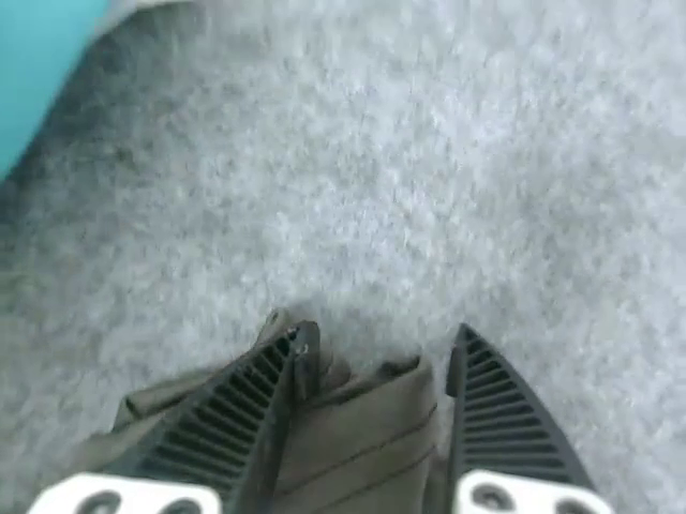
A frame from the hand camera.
Question: Estimate the camera's range to point <104, 418>. No need to be exact.
Answer: ~5 inches.

Question: Give me the range from the camera to point <628, 440>. No need to be exact.
Answer: ~6 inches.

Question: Farther one, point <556, 193> or point <91, 408>?
Answer: Point <556, 193>.

Question: At what distance from the camera does point <582, 365> appear? No need to be exact.
Answer: ~6 inches.

